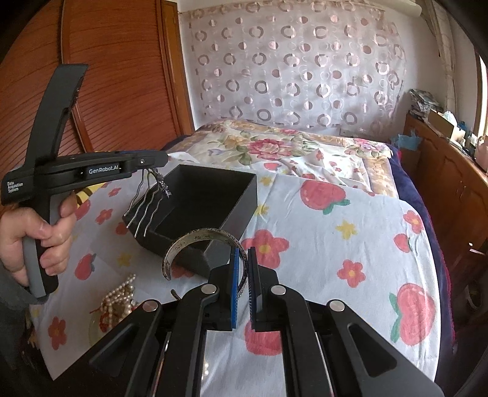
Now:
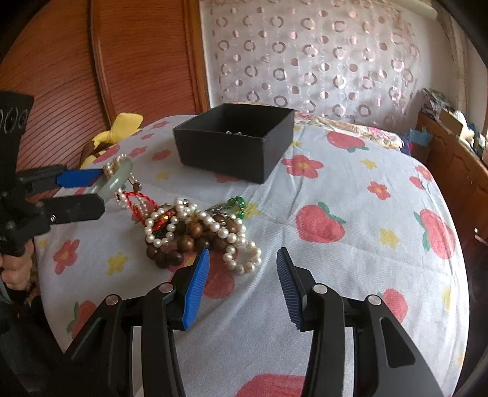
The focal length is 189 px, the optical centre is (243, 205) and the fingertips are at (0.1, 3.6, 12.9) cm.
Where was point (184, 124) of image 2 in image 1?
[136, 207]
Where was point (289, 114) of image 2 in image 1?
[252, 181]
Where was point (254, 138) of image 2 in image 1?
[198, 251]
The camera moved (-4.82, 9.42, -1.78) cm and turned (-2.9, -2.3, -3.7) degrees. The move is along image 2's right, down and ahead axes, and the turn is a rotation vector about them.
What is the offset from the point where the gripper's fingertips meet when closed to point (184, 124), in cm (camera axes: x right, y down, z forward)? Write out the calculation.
In image 1: (136, 207)
Lens distortion: too large to triangulate
Depth by eye ≈ 23.2 cm
Right of the camera ≈ -8.0 cm
Down from the camera ≈ -11.2 cm
Offset = (right, down, depth) - fingertips = (-8.0, -11.2, 23.2) - (0.1, 3.6, 12.9) = (-8.1, -14.8, 10.3) cm
Between the fingers? no
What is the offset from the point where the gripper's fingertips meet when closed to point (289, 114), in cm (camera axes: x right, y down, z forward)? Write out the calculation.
In image 1: (252, 181)
Lens distortion: too large to triangulate
Depth by eye ≈ 22.7 cm
Right of the camera ≈ 6.3 cm
Down from the camera ≈ -12.2 cm
Offset = (right, down, depth) - fingertips = (6.3, -12.2, 22.7) - (0.1, 3.6, 12.9) = (6.2, -15.8, 9.8) cm
Between the fingers? no
